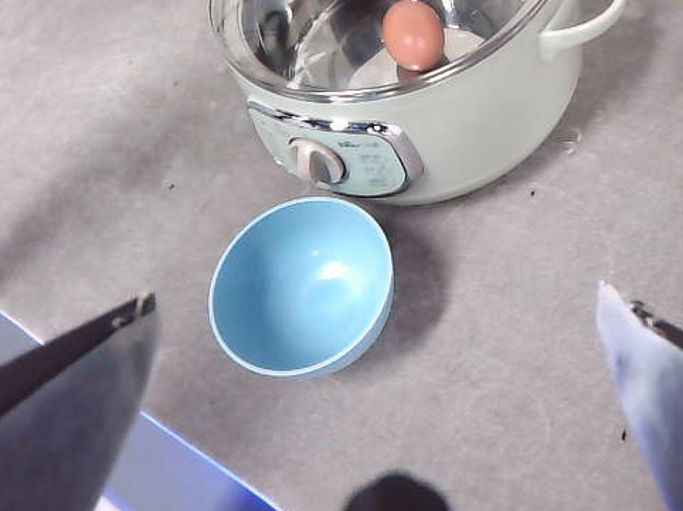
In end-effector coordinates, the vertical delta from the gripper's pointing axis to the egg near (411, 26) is 17mm up.
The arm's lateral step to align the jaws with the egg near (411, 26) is 18mm right.
